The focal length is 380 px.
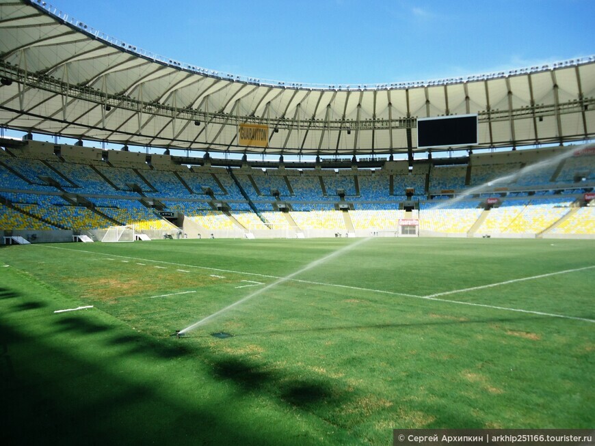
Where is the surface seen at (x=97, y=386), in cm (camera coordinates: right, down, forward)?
(-193, 158, 363)

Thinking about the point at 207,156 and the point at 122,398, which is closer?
the point at 122,398

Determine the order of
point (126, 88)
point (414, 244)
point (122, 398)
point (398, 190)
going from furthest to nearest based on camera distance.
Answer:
point (398, 190) > point (126, 88) > point (414, 244) > point (122, 398)

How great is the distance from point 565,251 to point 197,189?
47530 mm

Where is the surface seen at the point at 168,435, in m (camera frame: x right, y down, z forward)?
(-0.95, 1.57, 2.78)

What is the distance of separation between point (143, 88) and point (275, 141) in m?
22.8

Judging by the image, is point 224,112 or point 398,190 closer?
point 224,112

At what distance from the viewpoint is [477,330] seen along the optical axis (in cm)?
557

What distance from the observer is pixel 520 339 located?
16.8 feet

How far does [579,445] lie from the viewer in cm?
267

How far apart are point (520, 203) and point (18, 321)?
55900mm

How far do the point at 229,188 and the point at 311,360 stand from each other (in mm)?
57269

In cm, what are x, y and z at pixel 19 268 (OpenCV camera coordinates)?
(-1035, 171, 1405)

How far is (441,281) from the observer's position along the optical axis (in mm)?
10742

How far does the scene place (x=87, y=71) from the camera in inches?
1449

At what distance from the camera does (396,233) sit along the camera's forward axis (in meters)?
53.9

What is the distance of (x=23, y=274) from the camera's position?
12188mm

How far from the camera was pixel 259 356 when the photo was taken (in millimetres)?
4512

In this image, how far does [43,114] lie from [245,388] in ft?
162

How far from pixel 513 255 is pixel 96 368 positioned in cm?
2056

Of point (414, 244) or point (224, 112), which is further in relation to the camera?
point (224, 112)

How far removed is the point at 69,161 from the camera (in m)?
51.1

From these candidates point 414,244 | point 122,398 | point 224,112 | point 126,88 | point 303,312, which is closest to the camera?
point 122,398
